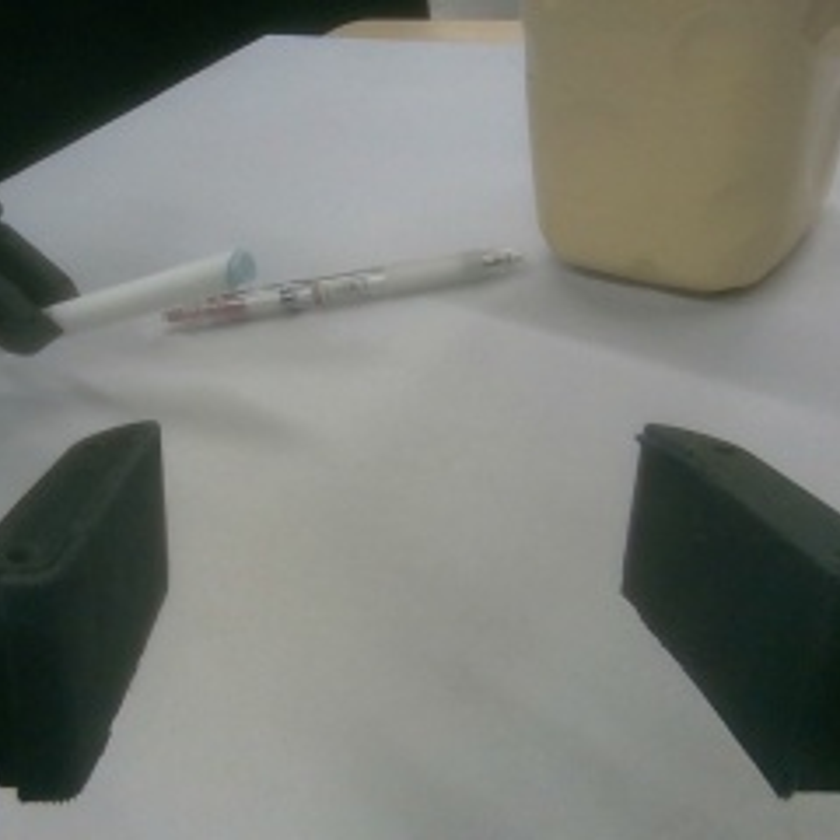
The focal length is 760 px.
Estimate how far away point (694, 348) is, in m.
0.243
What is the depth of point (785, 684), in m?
0.073
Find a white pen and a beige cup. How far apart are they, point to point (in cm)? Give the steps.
White pen: pixel (404, 278), depth ~ 30.0 cm
Beige cup: pixel (691, 92), depth ~ 21.0 cm
Difference across the image ~ 7.9 cm
Depth difference = 30.0 - 21.0 = 9.0 cm
Distance = sqrt(difference across the image**2 + depth difference**2) = sqrt(7.9**2 + 9.0**2) = 12.0 cm
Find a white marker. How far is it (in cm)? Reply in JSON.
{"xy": [211, 274], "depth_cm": 24.6}
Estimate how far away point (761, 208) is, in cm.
22.7
